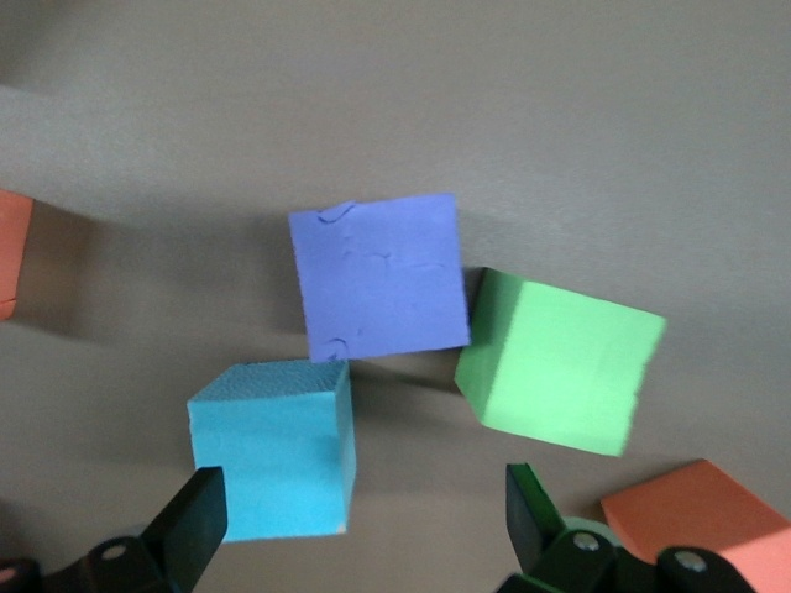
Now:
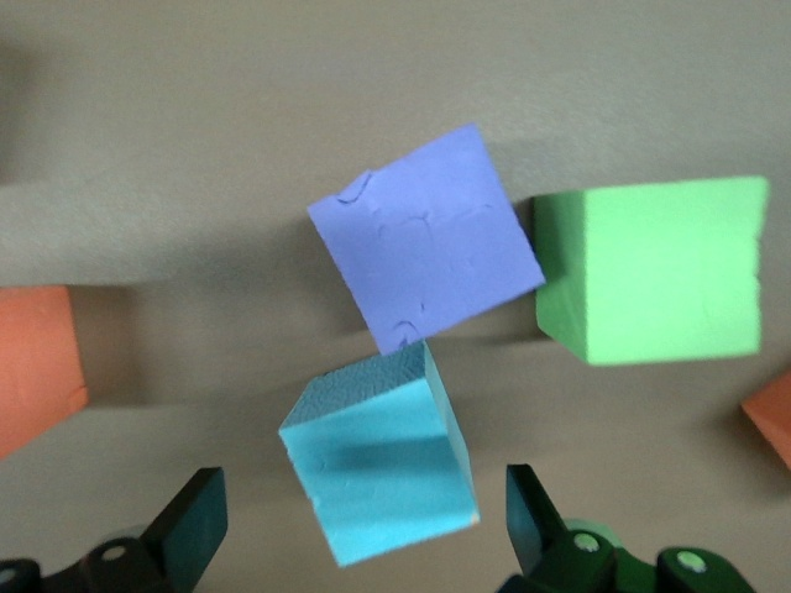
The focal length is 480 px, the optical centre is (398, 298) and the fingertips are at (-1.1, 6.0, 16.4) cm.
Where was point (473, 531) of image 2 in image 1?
[338, 541]
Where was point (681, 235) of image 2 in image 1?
[587, 342]
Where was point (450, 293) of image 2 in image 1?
[387, 328]
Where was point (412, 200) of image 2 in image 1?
[381, 239]
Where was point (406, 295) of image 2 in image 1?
[348, 317]
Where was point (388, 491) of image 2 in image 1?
[270, 484]
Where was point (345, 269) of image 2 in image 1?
[304, 278]
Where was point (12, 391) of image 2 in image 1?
out of view
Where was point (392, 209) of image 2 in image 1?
[362, 240]
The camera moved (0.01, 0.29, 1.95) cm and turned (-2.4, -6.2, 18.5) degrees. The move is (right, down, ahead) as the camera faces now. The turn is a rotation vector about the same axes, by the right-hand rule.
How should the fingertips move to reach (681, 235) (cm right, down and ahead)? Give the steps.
Match in image 1: (587, 342)
Lens distortion: small
Corrected for the turn = (587, 342) rotated by (2.4, 6.2, -18.5) degrees = (650, 250)
Parallax in x = 650 − 681 = -31 px
Pixels from centre = 650 − 398 = 252 px
Depth = (focal length × move right − pixels from centre × move ahead) ÷ parallax = (480 × 0.01 − 252 × 1.95) ÷ (-31) = (4.8 − 491.4) ÷ (-31) = -486.6 ÷ (-31) = 15.7 cm
Right of the camera = (x − centre x) × depth ÷ focal length = (681 − 398) × 15.7 ÷ 480 = 9.3 cm
Down from the camera = (y − centre y) × depth ÷ focal length = (235 − 298) × 15.7 ÷ 480 = -2.1 cm
Offset = (right, down, depth) − fingertips = (9.3, -2.1, 15.7) − (-1.1, 6.0, 16.4) = (10.4, -8.1, -0.7) cm
Between the fingers? no
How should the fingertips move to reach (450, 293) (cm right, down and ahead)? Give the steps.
Match in image 1: (387, 328)
Lens distortion: small
Corrected for the turn = (387, 328) rotated by (2.4, 6.2, -18.5) degrees = (445, 302)
Parallax in y = 302 − 293 = 9 px, too small to triangulate
Depth by eye ≈ 16.4 cm
Right of the camera = (x − centre x) × depth ÷ focal length = (450 − 398) × 16.4 ÷ 480 = 1.8 cm
Down from the camera = (y − centre y) × depth ÷ focal length = (293 − 298) × 16.4 ÷ 480 = -0.2 cm
Offset = (right, down, depth) − fingertips = (1.8, -0.2, 16.4) − (-1.1, 6.0, 16.4) = (2.9, -6.2, 0.0) cm
Between the fingers? no
